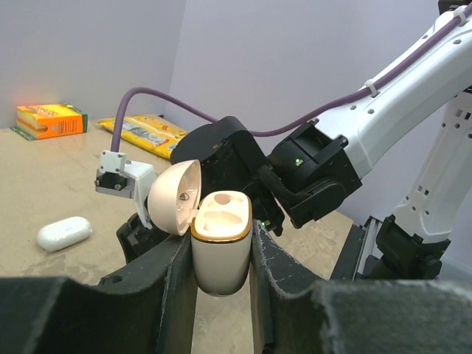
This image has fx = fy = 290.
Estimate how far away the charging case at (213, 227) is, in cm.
11.0
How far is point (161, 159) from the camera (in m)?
0.685
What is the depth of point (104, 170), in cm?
26.1
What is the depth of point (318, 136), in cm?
27.8
